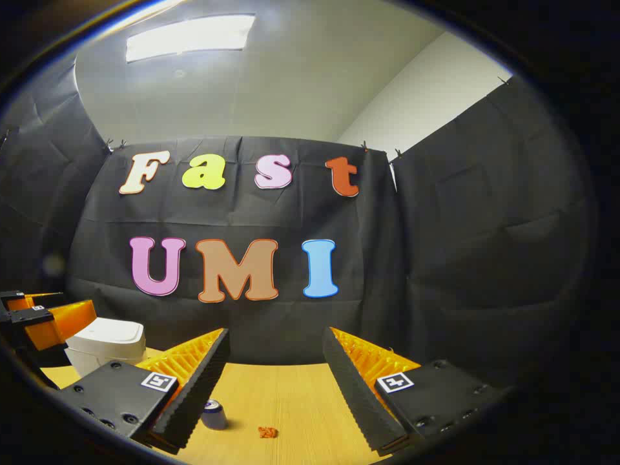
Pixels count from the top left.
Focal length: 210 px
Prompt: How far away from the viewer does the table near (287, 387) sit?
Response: Approx. 544 millimetres

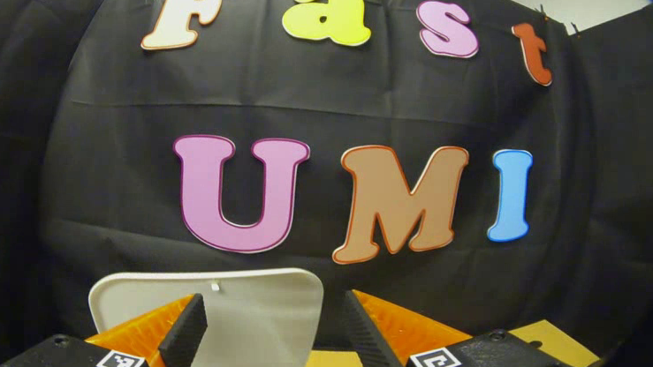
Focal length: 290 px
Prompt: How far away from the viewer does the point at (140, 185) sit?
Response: Approx. 525 millimetres

